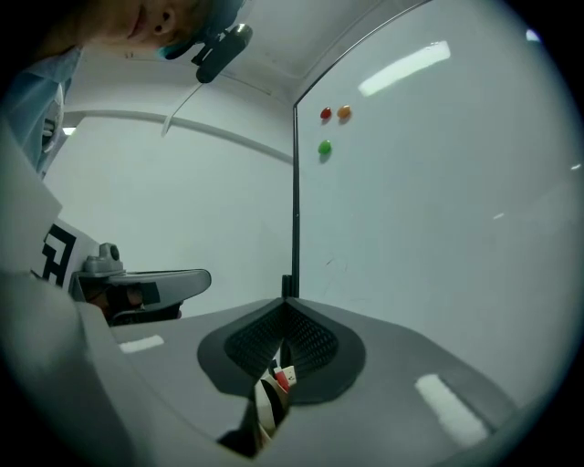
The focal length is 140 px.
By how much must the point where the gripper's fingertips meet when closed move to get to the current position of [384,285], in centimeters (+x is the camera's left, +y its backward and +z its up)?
(-10.3, -1.5, -0.3)

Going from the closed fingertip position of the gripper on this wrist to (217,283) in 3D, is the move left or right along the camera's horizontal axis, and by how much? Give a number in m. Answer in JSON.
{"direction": "left", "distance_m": 0.397}

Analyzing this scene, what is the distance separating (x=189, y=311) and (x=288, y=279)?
0.685 metres

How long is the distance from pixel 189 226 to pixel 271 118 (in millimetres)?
1287

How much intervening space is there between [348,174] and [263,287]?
2.608ft

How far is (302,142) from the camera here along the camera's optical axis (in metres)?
0.304

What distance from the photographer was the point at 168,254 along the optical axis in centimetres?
57.4

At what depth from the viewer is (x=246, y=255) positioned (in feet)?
2.639

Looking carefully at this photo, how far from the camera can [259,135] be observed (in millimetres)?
1029

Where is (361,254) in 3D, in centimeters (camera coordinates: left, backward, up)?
(-8.2, -15.0, -2.7)

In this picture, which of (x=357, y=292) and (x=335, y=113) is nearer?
(x=357, y=292)

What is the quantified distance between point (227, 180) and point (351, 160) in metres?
0.889

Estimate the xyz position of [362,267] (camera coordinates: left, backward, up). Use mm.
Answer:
(-82, -146, -41)

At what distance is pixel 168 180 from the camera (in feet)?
2.112

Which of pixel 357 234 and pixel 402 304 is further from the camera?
pixel 357 234

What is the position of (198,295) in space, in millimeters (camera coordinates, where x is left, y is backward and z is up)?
(488, -605, -337)

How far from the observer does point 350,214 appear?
171mm

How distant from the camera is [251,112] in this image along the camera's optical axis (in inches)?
41.14

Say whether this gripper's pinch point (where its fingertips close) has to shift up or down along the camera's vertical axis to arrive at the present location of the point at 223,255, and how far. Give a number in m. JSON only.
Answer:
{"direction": "down", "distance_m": 0.083}

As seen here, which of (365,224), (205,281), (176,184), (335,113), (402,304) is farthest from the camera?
(176,184)

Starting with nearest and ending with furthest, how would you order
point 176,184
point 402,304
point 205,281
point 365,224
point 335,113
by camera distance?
point 402,304, point 205,281, point 365,224, point 335,113, point 176,184

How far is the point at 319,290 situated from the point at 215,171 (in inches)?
38.35

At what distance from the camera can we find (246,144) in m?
1.008

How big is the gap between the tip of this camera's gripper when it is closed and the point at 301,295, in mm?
131

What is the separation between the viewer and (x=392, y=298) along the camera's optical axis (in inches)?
4.38

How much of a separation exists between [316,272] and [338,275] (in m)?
0.040

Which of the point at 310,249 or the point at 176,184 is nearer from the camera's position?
the point at 310,249
